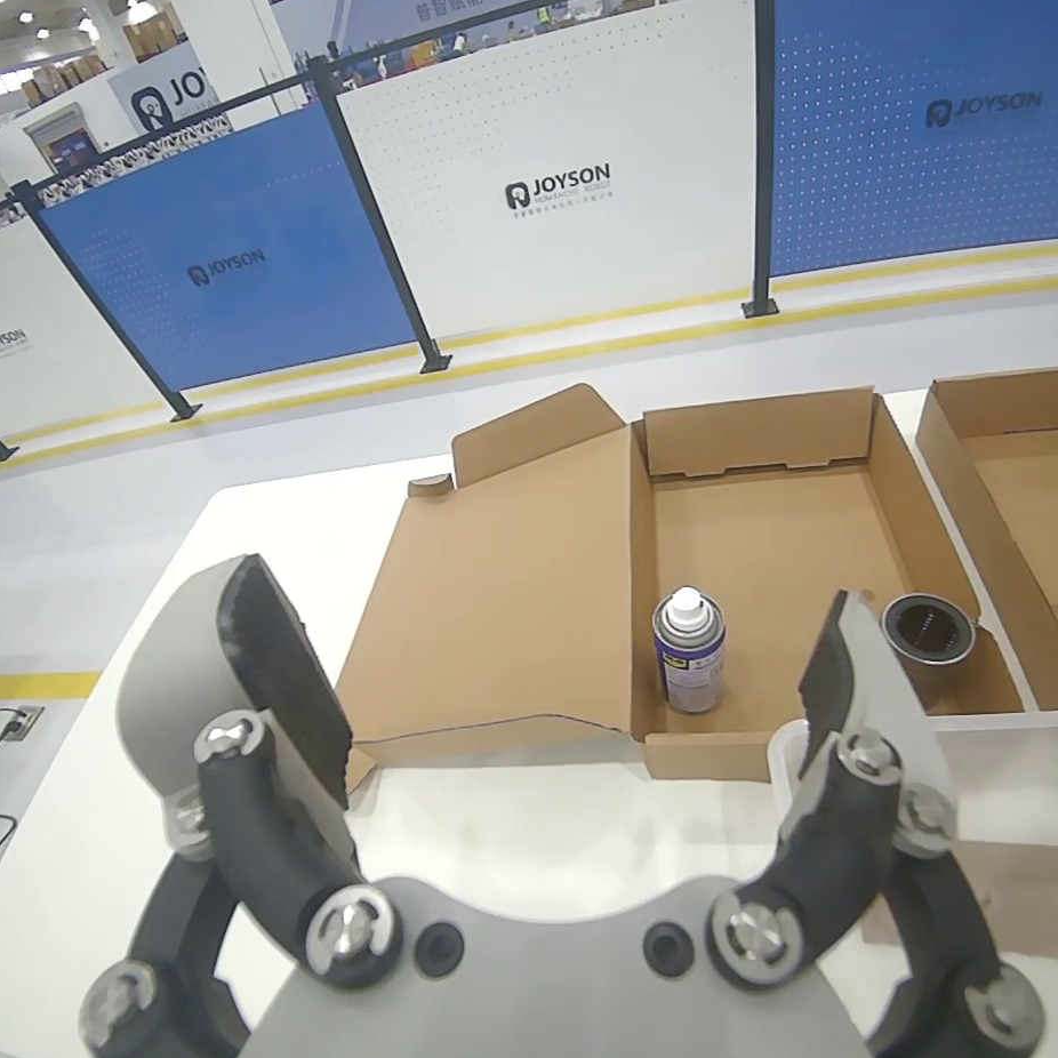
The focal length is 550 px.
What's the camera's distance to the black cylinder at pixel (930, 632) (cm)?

33.0 cm, roughly.

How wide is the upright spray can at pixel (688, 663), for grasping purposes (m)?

0.044 m

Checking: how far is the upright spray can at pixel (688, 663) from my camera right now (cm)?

33.3 cm.

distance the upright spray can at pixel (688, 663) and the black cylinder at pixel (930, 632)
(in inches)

Approximately 5.9 in.

